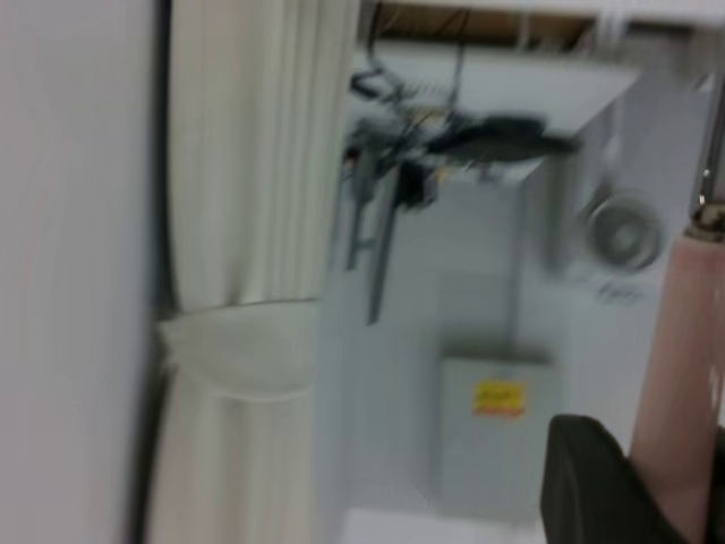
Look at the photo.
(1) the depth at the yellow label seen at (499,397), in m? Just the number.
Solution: 2.42
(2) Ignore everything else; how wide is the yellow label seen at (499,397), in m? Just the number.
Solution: 0.13
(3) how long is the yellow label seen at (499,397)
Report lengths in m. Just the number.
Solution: 0.19
